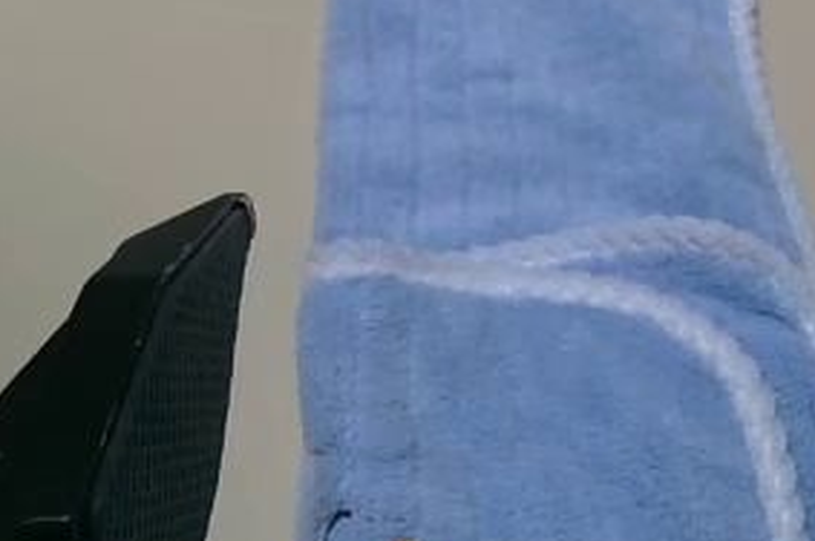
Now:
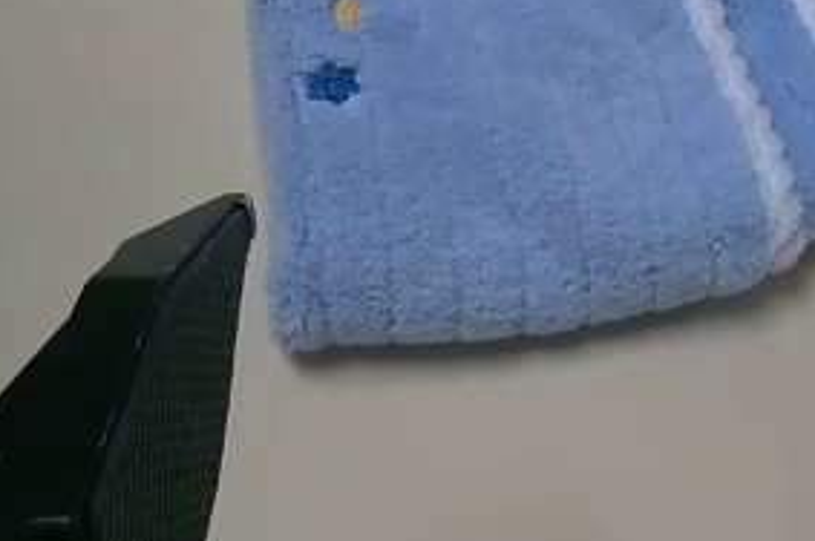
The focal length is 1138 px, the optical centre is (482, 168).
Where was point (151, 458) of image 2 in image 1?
on the gripper
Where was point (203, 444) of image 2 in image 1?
on the gripper
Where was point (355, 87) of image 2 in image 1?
out of view
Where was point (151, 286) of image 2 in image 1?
on the gripper
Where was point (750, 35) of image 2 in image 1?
out of view
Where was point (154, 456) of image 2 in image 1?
on the gripper
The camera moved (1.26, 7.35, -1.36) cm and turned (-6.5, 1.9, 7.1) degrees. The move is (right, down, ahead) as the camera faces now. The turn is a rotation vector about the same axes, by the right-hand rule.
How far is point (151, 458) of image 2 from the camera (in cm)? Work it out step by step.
Same point in image 1: it moves with the camera, so can't triangulate
Depth by eye ≈ 9.3 cm
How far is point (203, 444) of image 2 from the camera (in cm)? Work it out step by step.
Same point in image 1: it moves with the camera, so can't triangulate
Depth by eye ≈ 10.8 cm
